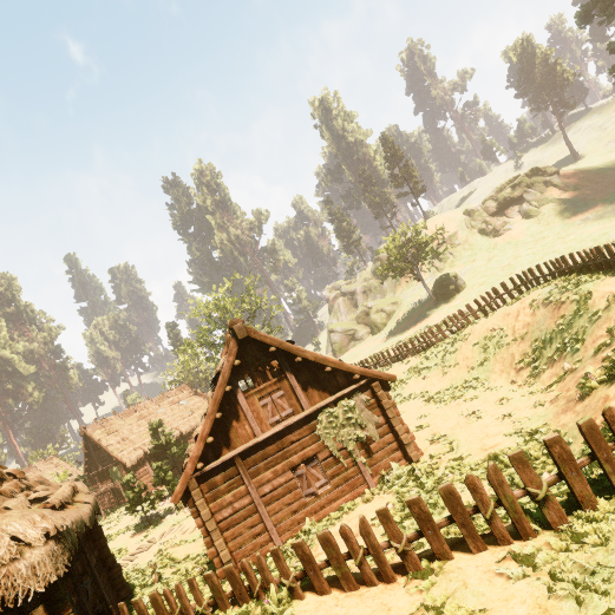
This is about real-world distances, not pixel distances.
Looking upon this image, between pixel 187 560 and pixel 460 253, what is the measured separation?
167ft

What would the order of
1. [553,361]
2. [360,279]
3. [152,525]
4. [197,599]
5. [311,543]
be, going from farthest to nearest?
1. [360,279]
2. [152,525]
3. [553,361]
4. [311,543]
5. [197,599]

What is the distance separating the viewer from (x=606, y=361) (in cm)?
1209

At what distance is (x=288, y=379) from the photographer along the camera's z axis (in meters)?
14.6

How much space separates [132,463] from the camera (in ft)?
102

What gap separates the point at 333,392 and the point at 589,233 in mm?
35112

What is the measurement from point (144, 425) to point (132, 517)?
9585mm

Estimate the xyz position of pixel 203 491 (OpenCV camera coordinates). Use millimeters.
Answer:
(-3663, 6489, 12670)

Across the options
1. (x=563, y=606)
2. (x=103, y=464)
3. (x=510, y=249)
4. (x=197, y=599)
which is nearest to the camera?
(x=563, y=606)

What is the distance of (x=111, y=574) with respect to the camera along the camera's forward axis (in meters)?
12.0

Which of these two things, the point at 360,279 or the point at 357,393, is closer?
the point at 357,393

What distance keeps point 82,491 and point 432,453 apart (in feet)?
41.3

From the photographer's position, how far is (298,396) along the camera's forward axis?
14411 mm

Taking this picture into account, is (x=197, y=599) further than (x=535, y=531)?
Yes

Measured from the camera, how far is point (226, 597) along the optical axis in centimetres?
790

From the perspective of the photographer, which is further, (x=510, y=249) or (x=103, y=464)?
(x=510, y=249)

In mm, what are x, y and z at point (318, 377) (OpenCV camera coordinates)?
(385, 2813, 14901)

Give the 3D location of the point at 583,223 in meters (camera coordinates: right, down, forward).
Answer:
(28.05, -8.36, 40.98)

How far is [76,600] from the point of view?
8495mm

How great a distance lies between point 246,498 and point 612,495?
1044 centimetres

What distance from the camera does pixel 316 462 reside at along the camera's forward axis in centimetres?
1389

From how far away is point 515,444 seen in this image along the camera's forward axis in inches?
483

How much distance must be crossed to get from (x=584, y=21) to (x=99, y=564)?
194ft
